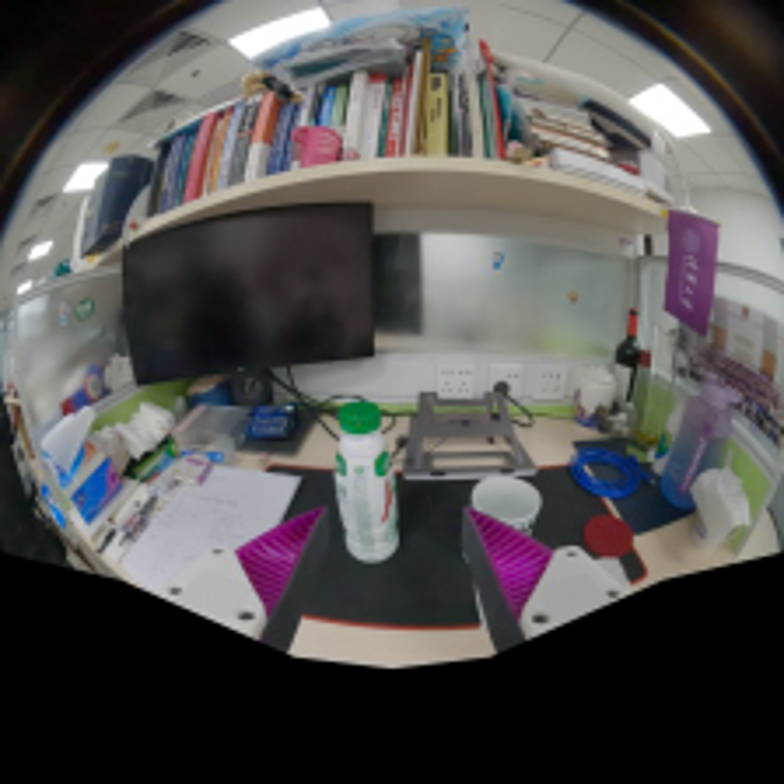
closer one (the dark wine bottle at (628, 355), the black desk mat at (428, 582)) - The black desk mat
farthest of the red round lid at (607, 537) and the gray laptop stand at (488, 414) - The gray laptop stand
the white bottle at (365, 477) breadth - 5.4 cm
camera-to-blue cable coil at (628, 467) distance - 43.6 cm
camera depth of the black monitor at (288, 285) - 53.7 cm
